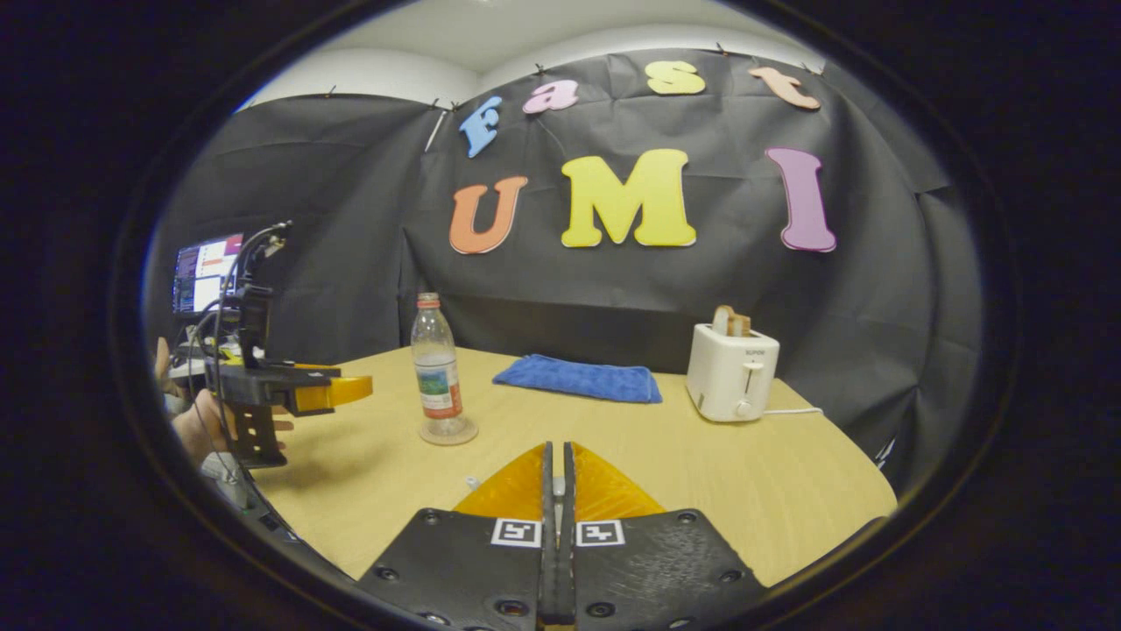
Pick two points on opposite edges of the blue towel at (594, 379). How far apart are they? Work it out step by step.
Actual size ≈ 35.3 cm
Edge pixels: (506, 369), (657, 387)
Size in the image = √((657 - 506)² + (387 - 369)²) = 152 px
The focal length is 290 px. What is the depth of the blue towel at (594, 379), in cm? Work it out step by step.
Distance = focal length × actual size / size in the image = 290 × 35.3 / 152 = 67.3 cm
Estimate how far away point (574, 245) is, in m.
0.775
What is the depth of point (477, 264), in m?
0.960
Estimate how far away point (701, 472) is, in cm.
30.2
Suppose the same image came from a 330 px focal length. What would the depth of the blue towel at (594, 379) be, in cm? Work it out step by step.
Distance = focal length × actual size / size in the image = 330 × 35.3 / 152 = 76.6 cm
